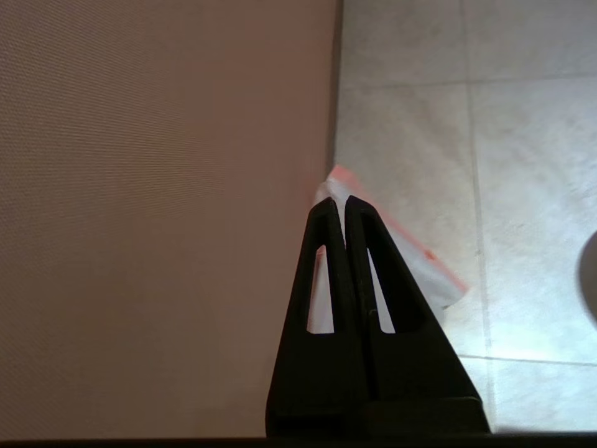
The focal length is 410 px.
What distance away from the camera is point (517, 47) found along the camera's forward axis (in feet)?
2.974

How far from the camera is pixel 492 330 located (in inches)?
28.55

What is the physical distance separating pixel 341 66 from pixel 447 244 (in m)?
0.501

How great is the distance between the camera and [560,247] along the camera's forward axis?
754 mm

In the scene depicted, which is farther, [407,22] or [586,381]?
[407,22]

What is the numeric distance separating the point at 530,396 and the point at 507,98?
594 millimetres

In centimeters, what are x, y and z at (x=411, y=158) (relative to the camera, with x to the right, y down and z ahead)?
(24.0, -14.0, 86.9)

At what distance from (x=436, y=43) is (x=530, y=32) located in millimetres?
206

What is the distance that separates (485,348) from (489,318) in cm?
5.4

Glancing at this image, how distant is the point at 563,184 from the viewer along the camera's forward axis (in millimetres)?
798

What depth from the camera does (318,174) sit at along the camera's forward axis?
761 mm

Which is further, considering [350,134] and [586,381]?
[350,134]

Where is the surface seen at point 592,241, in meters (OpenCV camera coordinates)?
(0.546, 0.032, 0.748)

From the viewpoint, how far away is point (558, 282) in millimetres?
732

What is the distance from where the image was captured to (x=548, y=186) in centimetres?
80.2

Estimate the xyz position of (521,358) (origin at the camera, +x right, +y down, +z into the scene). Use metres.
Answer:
(0.387, 0.233, 0.700)

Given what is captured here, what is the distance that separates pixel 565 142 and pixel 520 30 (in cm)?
29.4

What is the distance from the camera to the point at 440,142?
867mm

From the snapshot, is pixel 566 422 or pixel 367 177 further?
pixel 367 177

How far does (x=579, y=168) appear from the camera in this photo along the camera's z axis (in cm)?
80.2

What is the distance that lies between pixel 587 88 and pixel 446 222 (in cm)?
41.5
